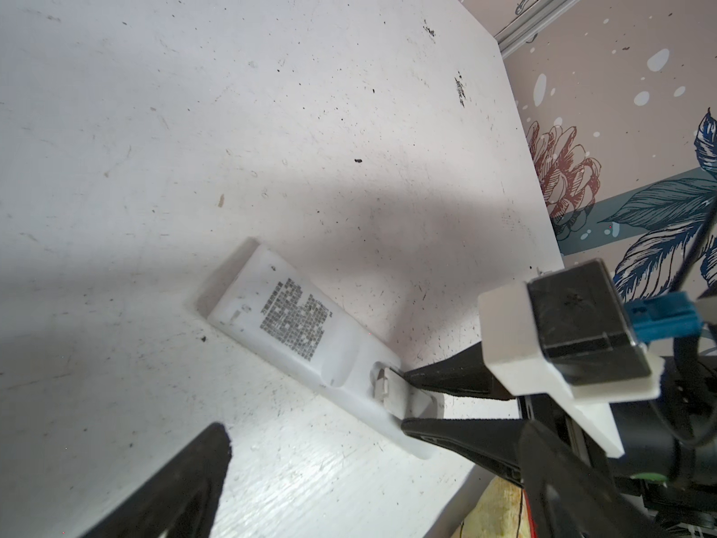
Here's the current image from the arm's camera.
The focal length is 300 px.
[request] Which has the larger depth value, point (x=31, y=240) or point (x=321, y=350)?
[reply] point (x=321, y=350)
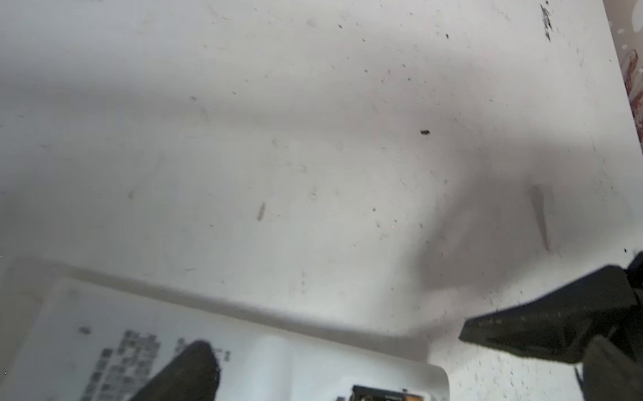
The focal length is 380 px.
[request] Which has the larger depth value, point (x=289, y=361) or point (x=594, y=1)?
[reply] point (x=594, y=1)
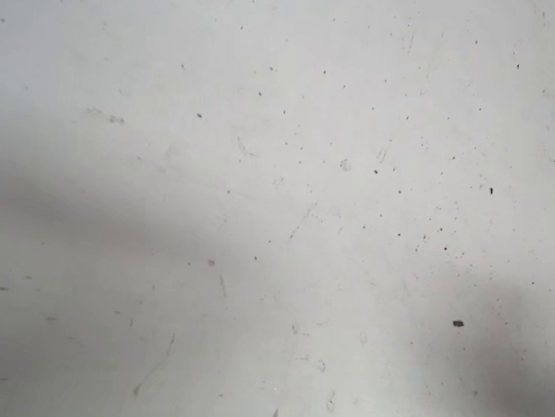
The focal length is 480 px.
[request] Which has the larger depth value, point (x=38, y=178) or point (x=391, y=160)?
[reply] point (x=391, y=160)
